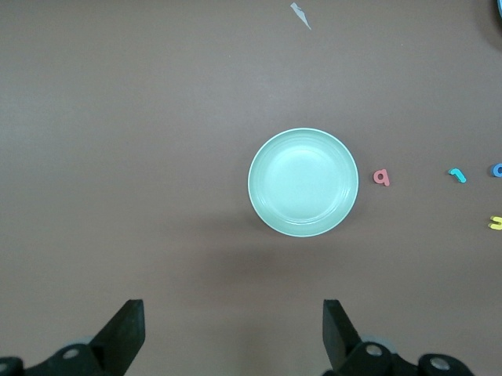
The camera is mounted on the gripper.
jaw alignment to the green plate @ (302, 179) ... Right by 10.0 cm, up by 4.9 cm.
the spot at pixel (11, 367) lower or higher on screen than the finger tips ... Lower.
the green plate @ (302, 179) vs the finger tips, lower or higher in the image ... Higher.
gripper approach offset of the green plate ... 40.3 cm.
